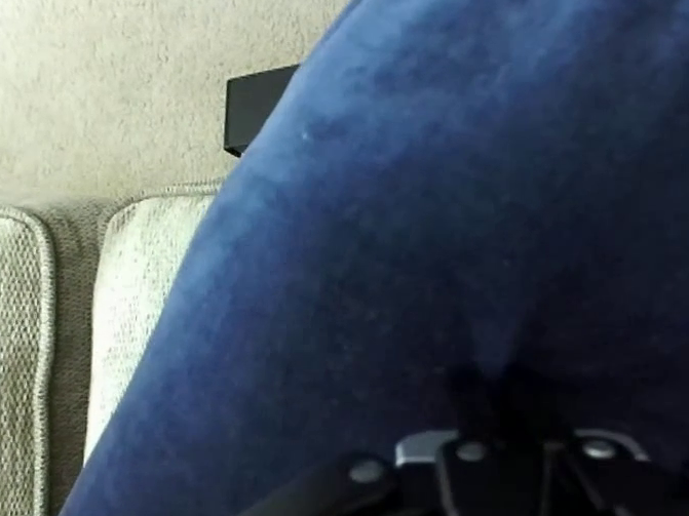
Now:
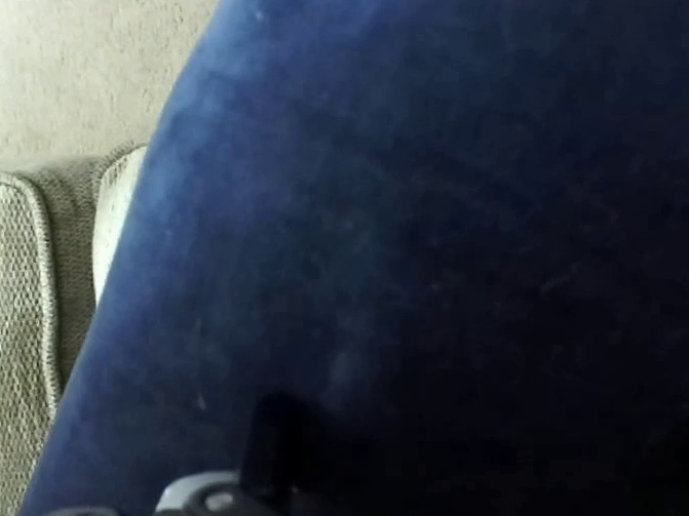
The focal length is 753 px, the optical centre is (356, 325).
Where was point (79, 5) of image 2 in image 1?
[63, 28]
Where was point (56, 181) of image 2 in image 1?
[64, 220]
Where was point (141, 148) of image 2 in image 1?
[151, 202]
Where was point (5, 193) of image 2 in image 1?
[13, 227]
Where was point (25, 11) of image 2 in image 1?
[5, 26]
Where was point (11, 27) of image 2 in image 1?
out of view
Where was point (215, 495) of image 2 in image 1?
on the gripper
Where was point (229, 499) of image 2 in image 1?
on the gripper
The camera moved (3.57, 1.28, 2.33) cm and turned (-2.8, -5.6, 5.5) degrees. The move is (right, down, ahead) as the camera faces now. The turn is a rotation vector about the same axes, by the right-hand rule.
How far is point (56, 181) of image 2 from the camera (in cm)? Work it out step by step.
In image 1: (64, 220)
Lens distortion: small
Without the rotation = (64, 220) rotated by (2.8, 5.6, -5.5) degrees = (134, 211)
Shift in x = 134 - 56 = 78 px
Pixels from centre = 134 - 356 = -222 px
Depth = (focal length * move right - pixels from centre * move ahead) / shift = (753 * 3.57 - (-222) * 2.33) / 78 = (2688.21 - (-517.26)) / 78 = 3205.47 / 78 = 41.1 cm
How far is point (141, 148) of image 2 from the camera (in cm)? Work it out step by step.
In image 1: (151, 202)
Lens distortion: small
Without the rotation = (151, 202) rotated by (2.8, 5.6, -5.5) degrees = (214, 184)
Shift in x = 214 - 141 = 73 px
Pixels from centre = 214 - 356 = -142 px
Depth = (focal length * move right - pixels from centre * move ahead) / shift = (753 * 3.57 - (-142) * 2.33) / 73 = (2688.21 - (-330.86)) / 73 = 3019.07 / 73 = 41.4 cm
